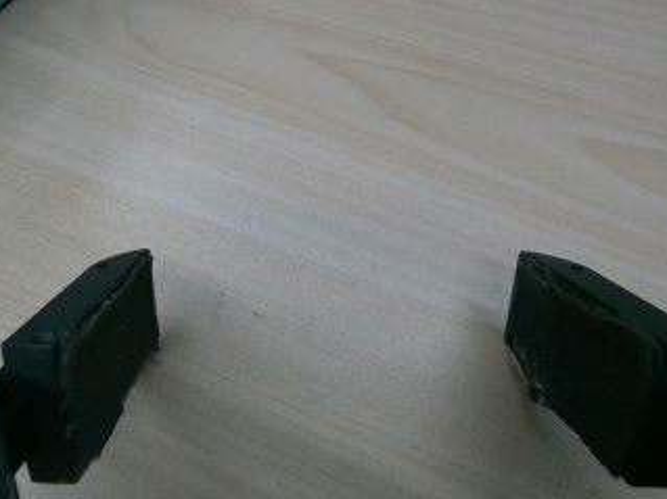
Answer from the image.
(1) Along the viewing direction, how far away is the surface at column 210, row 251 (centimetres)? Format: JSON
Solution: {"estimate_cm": 14.2}
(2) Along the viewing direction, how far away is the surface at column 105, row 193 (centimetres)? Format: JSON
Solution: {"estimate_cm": 14.9}
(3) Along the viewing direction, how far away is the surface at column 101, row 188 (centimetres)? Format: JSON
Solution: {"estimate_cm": 15.0}
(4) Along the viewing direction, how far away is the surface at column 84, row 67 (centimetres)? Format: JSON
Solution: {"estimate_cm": 17.4}
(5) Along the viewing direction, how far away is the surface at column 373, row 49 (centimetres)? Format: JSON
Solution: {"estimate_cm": 18.7}
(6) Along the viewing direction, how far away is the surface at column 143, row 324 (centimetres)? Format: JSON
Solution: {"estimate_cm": 8.9}
